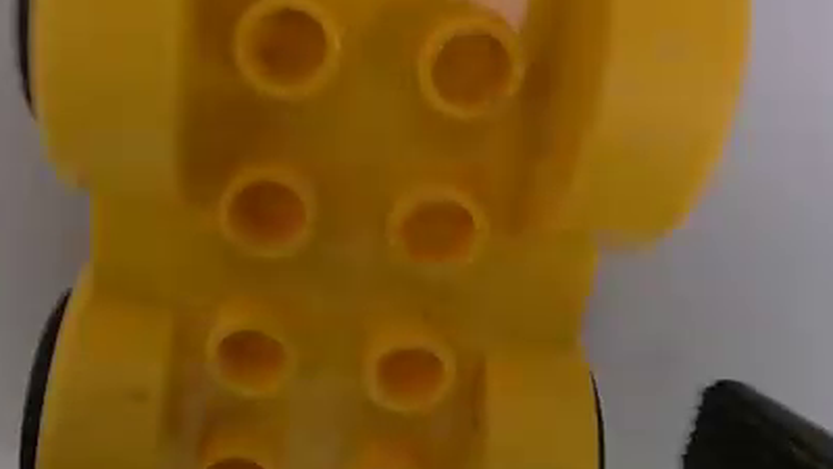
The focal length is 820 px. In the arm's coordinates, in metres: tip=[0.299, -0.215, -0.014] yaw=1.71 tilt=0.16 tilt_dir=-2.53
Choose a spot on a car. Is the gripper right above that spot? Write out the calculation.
Car: at (342, 265)
Where the gripper would land: (311, 432)
Gap right in the image ~ 0.004 m
Gap up in the image ~ 0.027 m
Image right, in the arm's axes = (cos(yaw), sin(yaw)) = (cos(1.71), sin(1.71)) = (-0.139, 0.990)
Image up, in the arm's axes = (-sin(yaw), cos(yaw)) = (-0.990, -0.139)
Move = gap right * image right + gap up * image up = 0.004 * (-0.139, 0.990) + 0.027 * (-0.990, -0.139) = (-0.027, 0.000) m
New position = tip + move = (0.299, -0.215) + (-0.027, 0.000) = (0.272, -0.215) m
Distance to move = sqrt((-0.027)**2 + 0.000**2) = 0.027 m
Lined up (within 0.02 m)? 0.027 >= 0.02, so no
